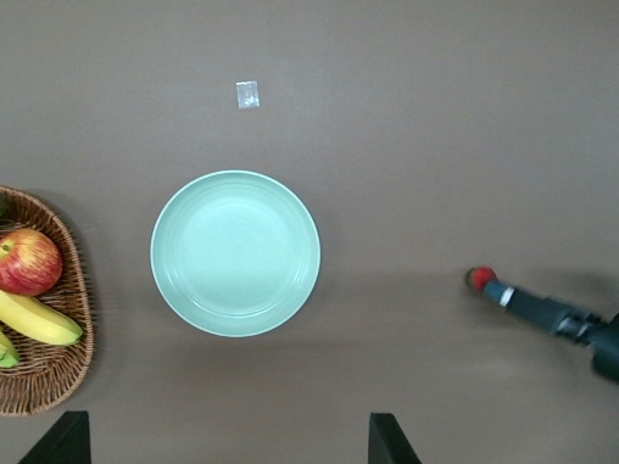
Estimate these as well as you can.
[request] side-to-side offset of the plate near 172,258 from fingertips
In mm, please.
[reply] 96 millimeters to the left
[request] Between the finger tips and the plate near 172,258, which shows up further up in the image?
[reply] the plate near 172,258
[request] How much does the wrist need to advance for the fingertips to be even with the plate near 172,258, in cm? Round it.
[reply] roughly 40 centimeters
